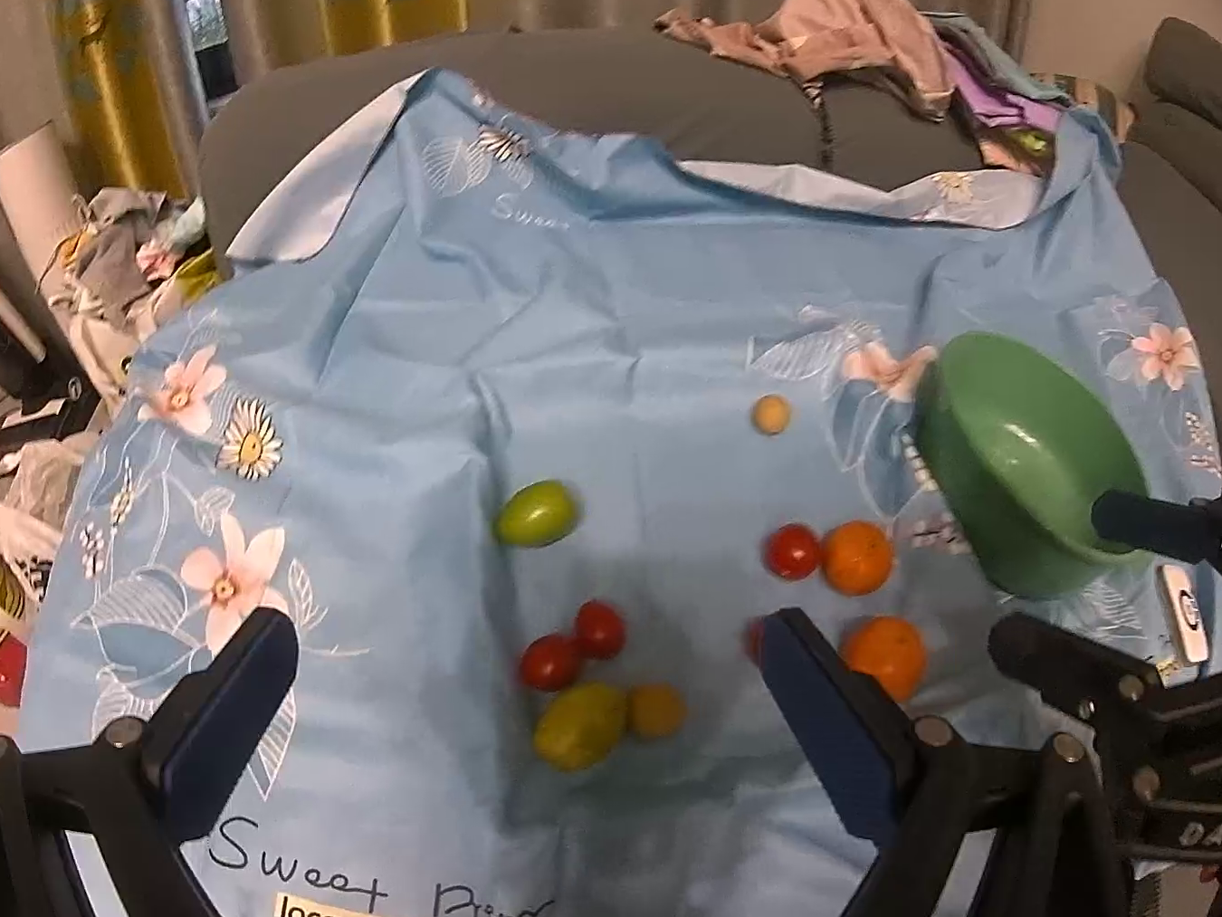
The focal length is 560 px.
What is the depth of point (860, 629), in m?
0.240
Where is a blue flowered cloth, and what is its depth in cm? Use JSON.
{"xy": [624, 298], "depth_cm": 45.8}
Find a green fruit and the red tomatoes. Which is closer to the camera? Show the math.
Green fruit: at (579, 722), depth: about 21.9 cm
Red tomatoes: at (550, 663), depth: about 24.8 cm
Compare the depths: 21.9 < 24.8
Answer: green fruit
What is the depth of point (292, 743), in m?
0.234
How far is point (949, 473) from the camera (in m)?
0.269
